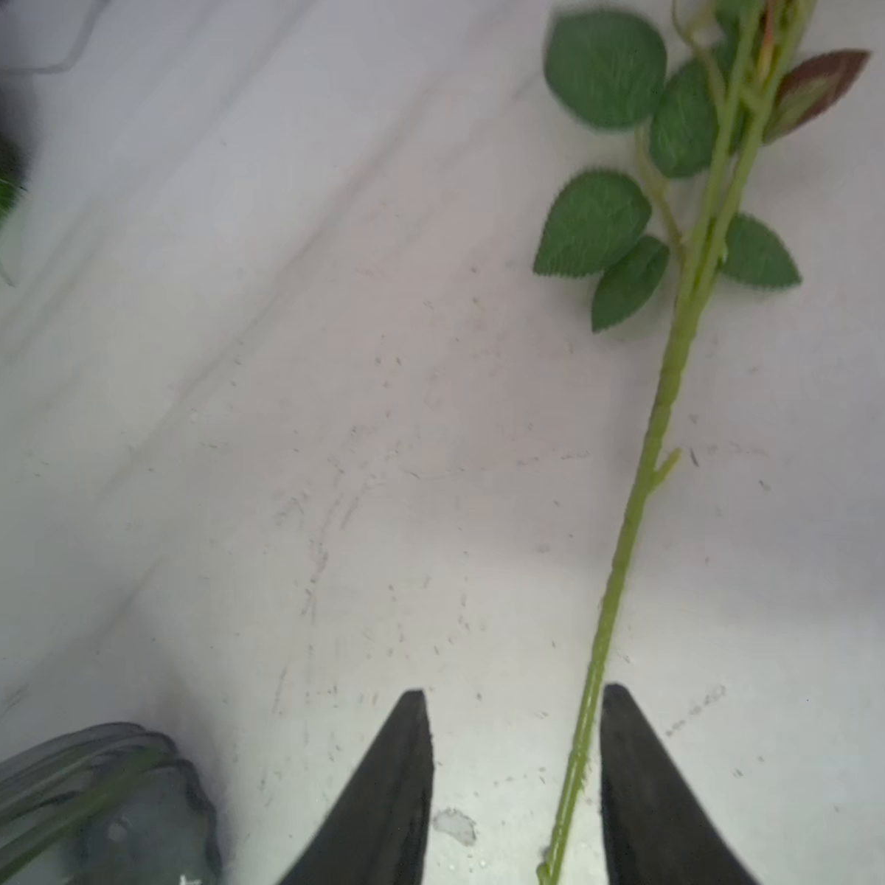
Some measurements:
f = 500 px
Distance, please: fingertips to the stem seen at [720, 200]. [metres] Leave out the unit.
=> 0.149
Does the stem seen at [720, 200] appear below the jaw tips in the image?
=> no
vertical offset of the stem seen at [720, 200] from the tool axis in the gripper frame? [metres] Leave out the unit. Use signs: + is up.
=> 0.080
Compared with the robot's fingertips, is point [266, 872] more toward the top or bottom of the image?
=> bottom
